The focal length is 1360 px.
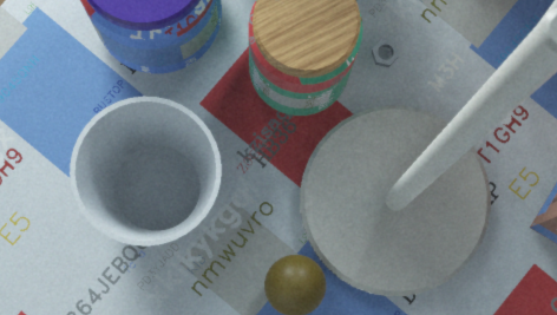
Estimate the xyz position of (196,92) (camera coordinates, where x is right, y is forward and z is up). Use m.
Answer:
(-0.054, 0.903, 0.043)

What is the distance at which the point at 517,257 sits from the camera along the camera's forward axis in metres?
0.892

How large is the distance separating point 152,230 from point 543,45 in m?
0.517

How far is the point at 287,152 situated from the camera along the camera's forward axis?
2.950 ft

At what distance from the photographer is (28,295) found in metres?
0.884

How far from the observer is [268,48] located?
0.769 metres

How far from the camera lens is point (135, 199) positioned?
88.9 centimetres

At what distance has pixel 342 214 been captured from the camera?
2.888ft

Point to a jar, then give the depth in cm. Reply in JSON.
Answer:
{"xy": [303, 40], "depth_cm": 77.0}

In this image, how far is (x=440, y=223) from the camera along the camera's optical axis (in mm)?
880

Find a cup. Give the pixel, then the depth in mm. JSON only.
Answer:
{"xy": [145, 171], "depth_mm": 892}

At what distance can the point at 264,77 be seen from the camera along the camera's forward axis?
816 millimetres

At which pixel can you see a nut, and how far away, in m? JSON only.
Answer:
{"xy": [391, 47], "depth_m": 0.904}

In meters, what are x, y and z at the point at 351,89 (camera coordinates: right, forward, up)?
(0.048, 0.905, 0.046)
